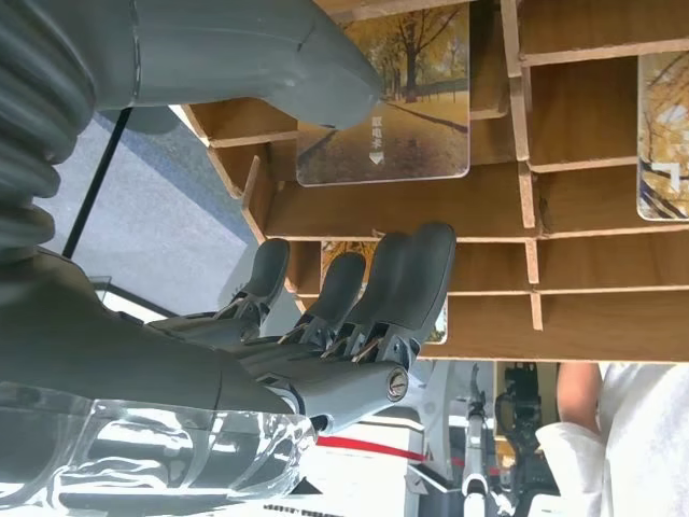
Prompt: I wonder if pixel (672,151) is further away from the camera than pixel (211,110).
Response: no

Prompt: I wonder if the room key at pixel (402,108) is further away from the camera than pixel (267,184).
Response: no

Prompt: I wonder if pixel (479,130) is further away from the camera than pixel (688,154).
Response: yes

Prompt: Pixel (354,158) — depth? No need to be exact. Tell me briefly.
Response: That's 14 cm.

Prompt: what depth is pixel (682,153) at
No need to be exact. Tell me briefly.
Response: The camera is 12 cm from pixel (682,153).

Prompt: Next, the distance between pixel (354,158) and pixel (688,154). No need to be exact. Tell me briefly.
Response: Best guess: 9 cm.

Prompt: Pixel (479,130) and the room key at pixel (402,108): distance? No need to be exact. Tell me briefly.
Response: It comes to 4 cm.

